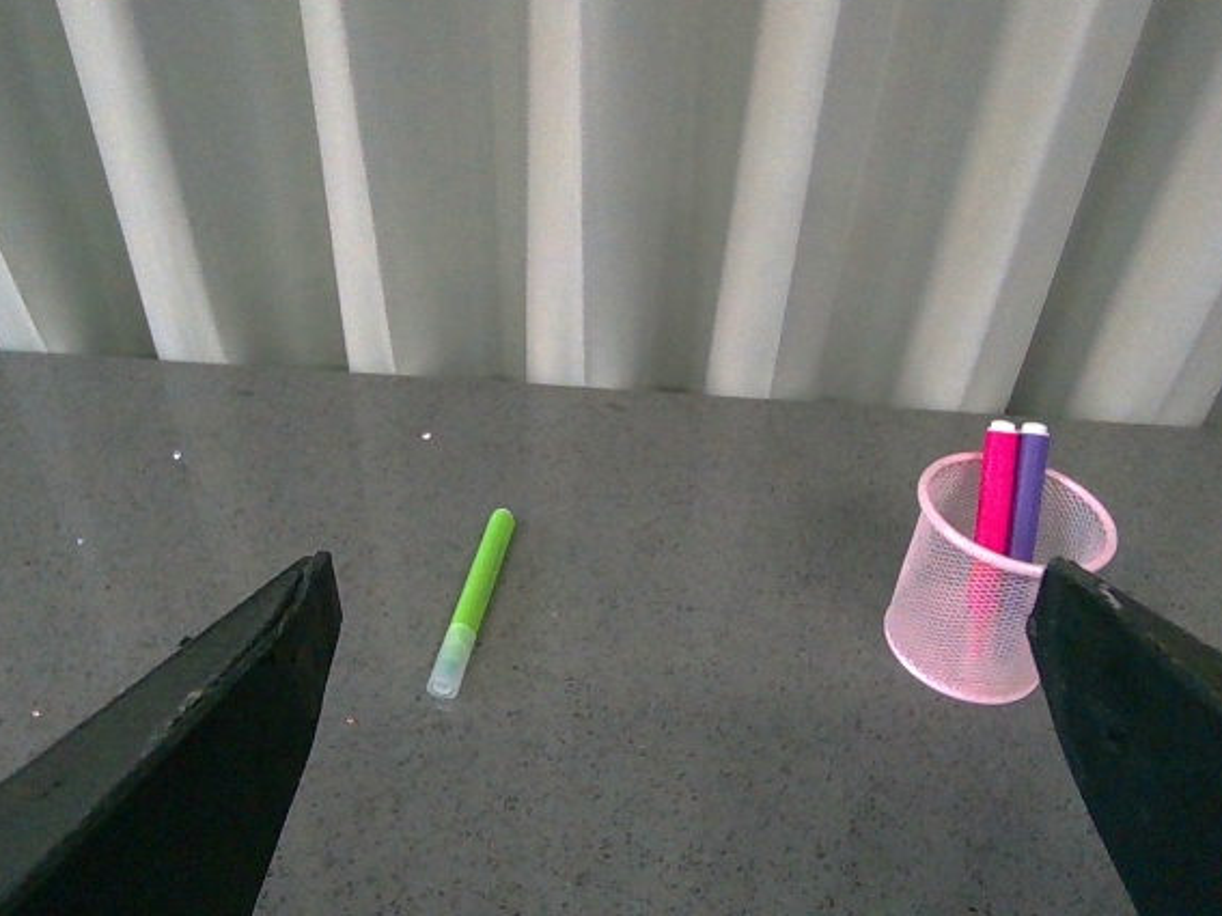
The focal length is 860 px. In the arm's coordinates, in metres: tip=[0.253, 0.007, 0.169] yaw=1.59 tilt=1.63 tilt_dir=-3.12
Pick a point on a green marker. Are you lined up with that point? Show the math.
Green marker: pixel (453, 656)
Spot straight below the gripper: below the image
Gap right in the image ≈ -0.076 m
Gap up in the image ≈ 0.256 m
Image right, in the arm's axes = (cos(yaw), sin(yaw)) = (cos(1.59), sin(1.59)) = (-0.019, 1.000)
Image up, in the arm's axes = (-sin(yaw), cos(yaw)) = (-1.000, -0.019)
Move = gap right · image right + gap up · image up = -0.076 · (-0.019, 1.000) + 0.256 · (-1.000, -0.019) = (-0.255, -0.081) m
Goal = tip + move = (0.253, 0.007) + (-0.255, -0.081) = (-0.002, -0.074) m
Length of the move = √((-0.255)² + (-0.081)²) = 0.268 m
Lined up (within 0.02 m)? 0.268 ≥ 0.02, so no
